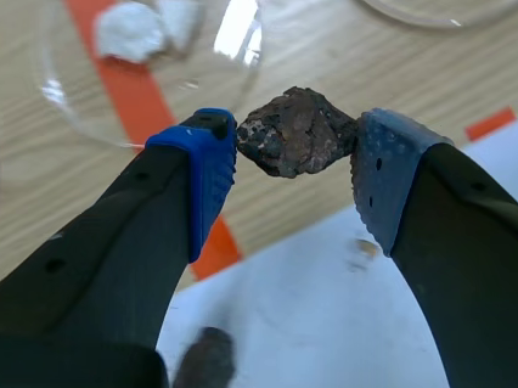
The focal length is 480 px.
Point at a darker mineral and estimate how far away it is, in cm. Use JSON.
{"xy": [298, 134], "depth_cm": 14.4}
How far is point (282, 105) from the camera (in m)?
0.15
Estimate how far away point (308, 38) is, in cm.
19.0
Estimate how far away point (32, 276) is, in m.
0.07
